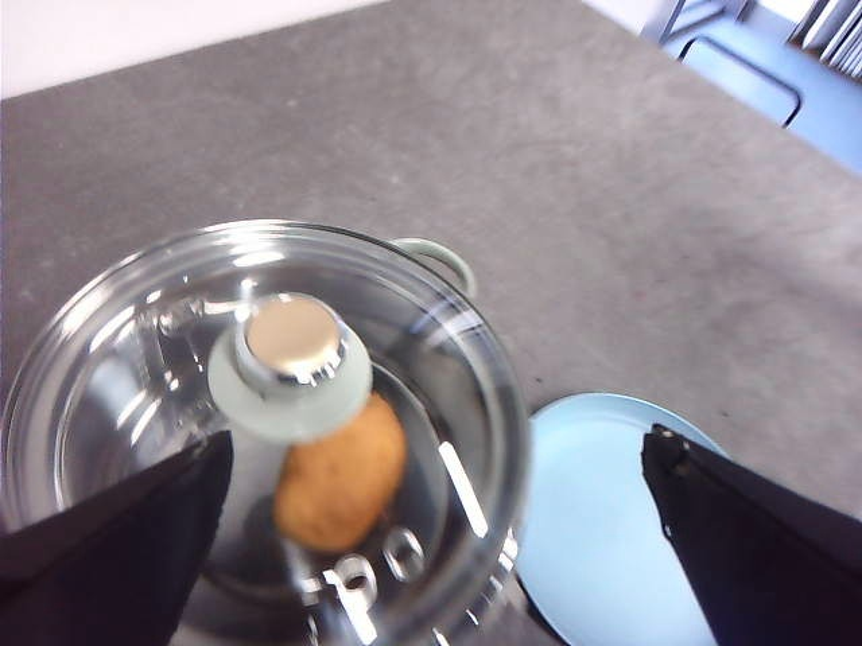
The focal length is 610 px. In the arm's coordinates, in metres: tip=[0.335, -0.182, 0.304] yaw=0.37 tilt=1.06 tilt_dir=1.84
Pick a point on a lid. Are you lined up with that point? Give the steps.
Lid: at (121, 384)
Going straight down, the gripper lands at: (376, 637)
Offset right in the image ~ -0.140 m
Offset up in the image ~ 0.120 m
Image right, in the arm's axes = (cos(yaw), sin(yaw)) = (cos(0.37), sin(0.37)) = (0.932, 0.362)
Image up, in the arm's axes = (-sin(yaw), cos(yaw)) = (-0.362, 0.932)
Move = offset right * image right + offset up * image up = -0.140 * (0.932, 0.362) + 0.120 * (-0.362, 0.932) = (-0.174, 0.061) m
Goal = tip + move = (0.335, -0.182) + (-0.174, 0.061) = (0.161, -0.121) m
Distance to move = sqrt((-0.174)**2 + 0.061**2) = 0.184 m
Lined up (within 0.02 m)? 0.184 >= 0.02, so no
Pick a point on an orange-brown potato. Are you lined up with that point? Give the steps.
Orange-brown potato: at (340, 481)
Going straight down, the gripper lands at: (376, 637)
Offset right in the image ~ -0.022 m
Offset up in the image ~ 0.075 m
Image right, in the arm's axes = (cos(yaw), sin(yaw)) = (cos(0.37), sin(0.37)) = (0.932, 0.362)
Image up, in the arm's axes = (-sin(yaw), cos(yaw)) = (-0.362, 0.932)
Move = offset right * image right + offset up * image up = -0.022 * (0.932, 0.362) + 0.075 * (-0.362, 0.932) = (-0.048, 0.062) m
Goal = tip + move = (0.335, -0.182) + (-0.048, 0.062) = (0.287, -0.120) m
Distance to move = sqrt((-0.048)**2 + 0.062**2) = 0.078 m
Lined up (within 0.02 m)? 0.078 >= 0.02, so no
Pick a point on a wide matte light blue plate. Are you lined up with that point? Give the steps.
Wide matte light blue plate: at (602, 575)
Going straight down, the gripper lands at: (376, 637)
Offset right in the image ~ 0.160 m
Offset up in the image ~ 0.071 m
Image right, in the arm's axes = (cos(yaw), sin(yaw)) = (cos(0.37), sin(0.37)) = (0.932, 0.362)
Image up, in the arm's axes = (-sin(yaw), cos(yaw)) = (-0.362, 0.932)
Move = offset right * image right + offset up * image up = 0.160 * (0.932, 0.362) + 0.071 * (-0.362, 0.932) = (0.123, 0.124) m
Goal = tip + move = (0.335, -0.182) + (0.123, 0.124) = (0.458, -0.058) m
Distance to move = sqrt(0.123**2 + 0.124**2) = 0.175 m
Lined up (within 0.02 m)? 0.175 >= 0.02, so no
